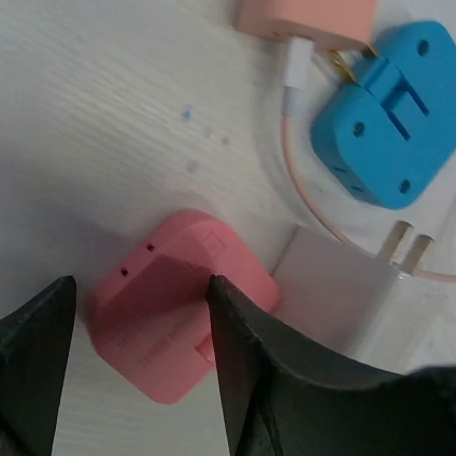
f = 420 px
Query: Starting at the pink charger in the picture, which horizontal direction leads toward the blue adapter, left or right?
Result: right
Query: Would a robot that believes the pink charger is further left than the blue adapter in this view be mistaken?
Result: no
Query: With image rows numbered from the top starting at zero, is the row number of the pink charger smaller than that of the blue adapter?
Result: no
